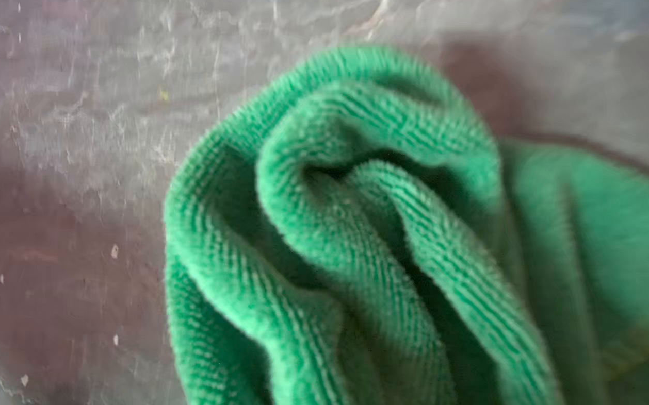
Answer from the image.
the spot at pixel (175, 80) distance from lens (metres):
0.198
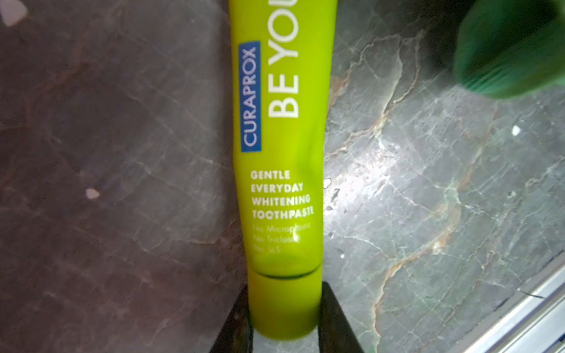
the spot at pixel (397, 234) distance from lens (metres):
0.106
